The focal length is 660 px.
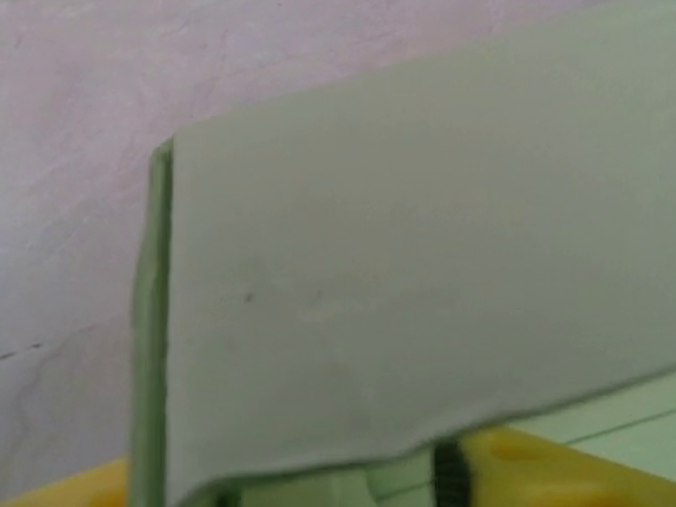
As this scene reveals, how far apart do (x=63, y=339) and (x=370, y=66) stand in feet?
0.382

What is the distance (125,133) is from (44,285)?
0.053 meters

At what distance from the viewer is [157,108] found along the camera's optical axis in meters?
0.209

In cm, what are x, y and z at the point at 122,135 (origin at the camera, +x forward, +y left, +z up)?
(20.5, 6.7, 3.7)

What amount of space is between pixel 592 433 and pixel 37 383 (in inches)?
5.10

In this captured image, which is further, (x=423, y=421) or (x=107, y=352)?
(x=107, y=352)

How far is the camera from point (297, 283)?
0.262ft

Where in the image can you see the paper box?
(498, 251)

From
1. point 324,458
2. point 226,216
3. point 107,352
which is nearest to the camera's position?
point 324,458

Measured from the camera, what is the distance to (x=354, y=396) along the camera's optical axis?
0.231 ft

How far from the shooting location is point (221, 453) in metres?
0.068

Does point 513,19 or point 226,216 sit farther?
point 513,19

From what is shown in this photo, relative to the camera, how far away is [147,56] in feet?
0.731

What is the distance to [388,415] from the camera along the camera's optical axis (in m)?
0.069

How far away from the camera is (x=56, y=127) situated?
213mm

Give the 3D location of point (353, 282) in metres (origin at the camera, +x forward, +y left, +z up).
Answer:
(0.079, -0.002, -0.003)

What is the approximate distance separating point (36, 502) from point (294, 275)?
0.035 m

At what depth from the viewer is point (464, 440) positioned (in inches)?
3.17
